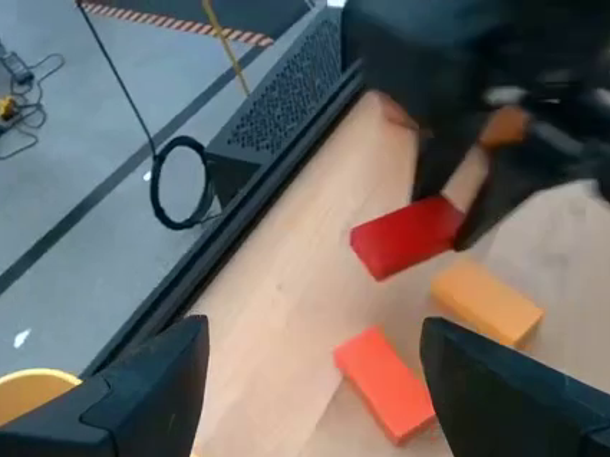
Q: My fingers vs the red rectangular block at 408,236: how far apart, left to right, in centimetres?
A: Right by 6.3cm.
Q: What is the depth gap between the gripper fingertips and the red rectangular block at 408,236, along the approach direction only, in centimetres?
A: About 14.9cm.
